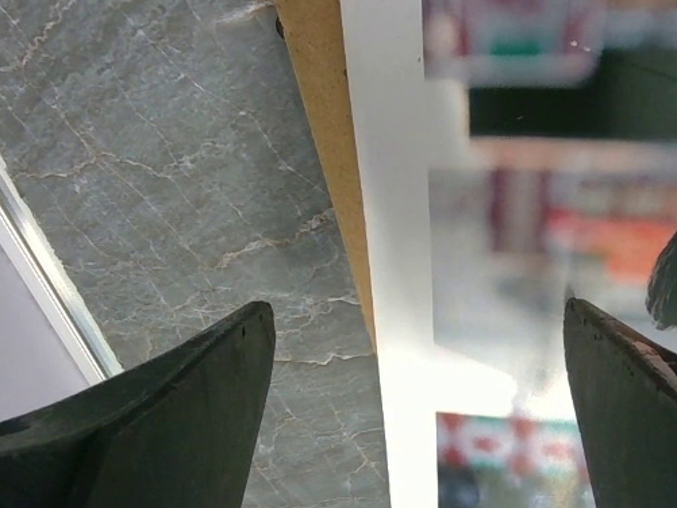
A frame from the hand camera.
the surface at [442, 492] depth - 7.8 inches
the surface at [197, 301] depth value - 7.4 inches
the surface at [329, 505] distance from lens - 8.9 inches
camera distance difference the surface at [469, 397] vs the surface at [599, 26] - 2.5 inches
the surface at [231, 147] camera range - 6.1 inches
